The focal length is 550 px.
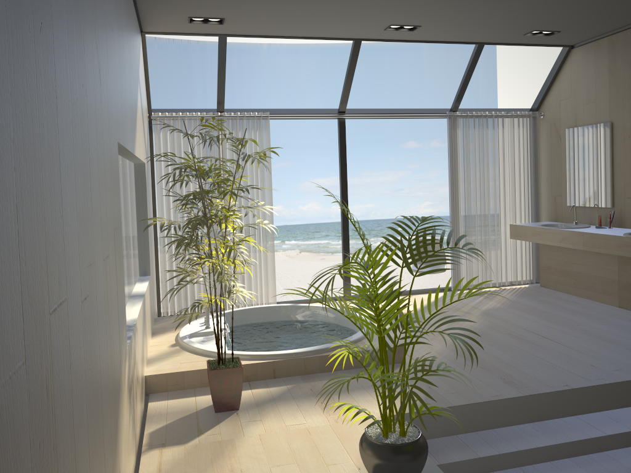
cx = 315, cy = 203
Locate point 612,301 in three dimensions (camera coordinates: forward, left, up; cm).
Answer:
(546, -297, -98)

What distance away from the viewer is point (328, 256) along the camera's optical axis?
16621mm

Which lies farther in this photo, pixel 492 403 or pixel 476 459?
pixel 492 403

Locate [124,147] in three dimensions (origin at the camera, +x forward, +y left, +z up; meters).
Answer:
(2.89, 1.02, 0.30)

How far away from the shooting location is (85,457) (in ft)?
4.65

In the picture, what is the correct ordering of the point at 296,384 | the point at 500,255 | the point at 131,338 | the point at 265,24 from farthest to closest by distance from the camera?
the point at 500,255 → the point at 265,24 → the point at 296,384 → the point at 131,338

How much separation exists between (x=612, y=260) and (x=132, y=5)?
496 cm

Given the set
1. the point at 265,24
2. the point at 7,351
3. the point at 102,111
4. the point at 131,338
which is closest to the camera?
the point at 7,351

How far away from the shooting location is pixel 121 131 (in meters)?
2.74

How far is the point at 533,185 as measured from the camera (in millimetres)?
6555

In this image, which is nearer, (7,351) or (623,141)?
(7,351)

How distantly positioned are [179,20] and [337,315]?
2.97m

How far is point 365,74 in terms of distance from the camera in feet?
54.1

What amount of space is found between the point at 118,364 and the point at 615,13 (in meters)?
4.97

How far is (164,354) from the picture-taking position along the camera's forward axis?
157 inches

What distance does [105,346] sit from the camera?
6.09 feet

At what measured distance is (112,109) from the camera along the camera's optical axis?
93.5 inches

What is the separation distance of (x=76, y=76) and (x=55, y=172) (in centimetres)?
43

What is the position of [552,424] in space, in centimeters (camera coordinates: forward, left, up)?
(329, -143, -133)

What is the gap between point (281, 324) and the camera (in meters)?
5.14

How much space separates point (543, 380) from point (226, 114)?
12.7ft

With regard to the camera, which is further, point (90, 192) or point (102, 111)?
point (102, 111)

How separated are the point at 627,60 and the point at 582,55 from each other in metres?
0.63
